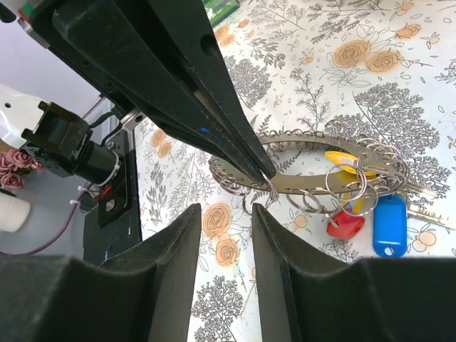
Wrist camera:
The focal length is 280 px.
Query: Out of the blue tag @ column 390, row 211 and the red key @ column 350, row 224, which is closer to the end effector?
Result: red key
